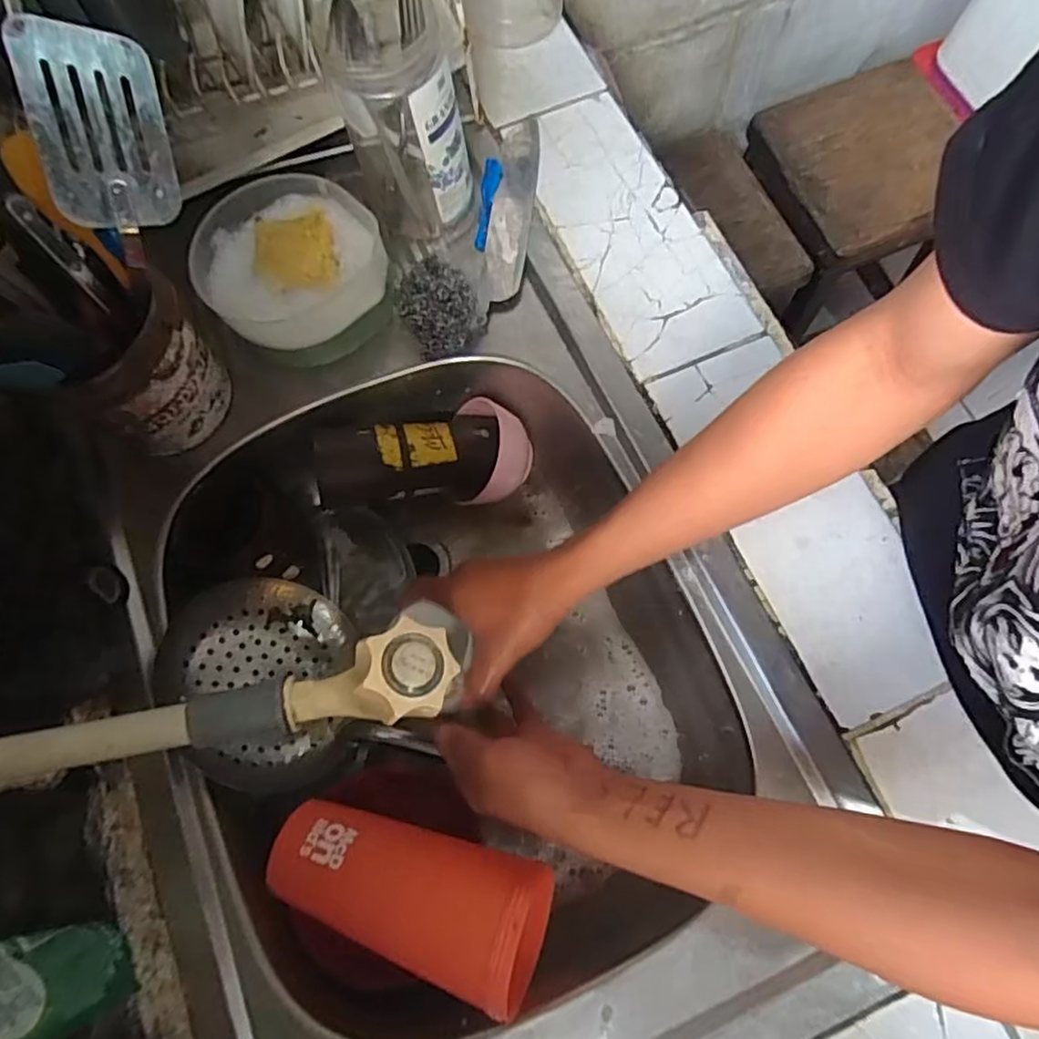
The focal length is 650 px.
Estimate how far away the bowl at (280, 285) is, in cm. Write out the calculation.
Edge pixels: (187, 269), (389, 269)
Physical span ≈ 17.0 cm
Span in the image = 389 − 187 = 202 px
Depth = focal length × physical span / span in the image = 650 × 17.0 / 202 = 54.7 cm
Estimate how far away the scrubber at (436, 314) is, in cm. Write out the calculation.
Edge pixels: (413, 260), (466, 354)
Physical span ≈ 9.0 cm
Span in the image = √((466 − 413)² + (354 − 260)²) = 108 px
Depth = focal length × physical span / span in the image = 650 × 9.0 / 108 = 54.2 cm
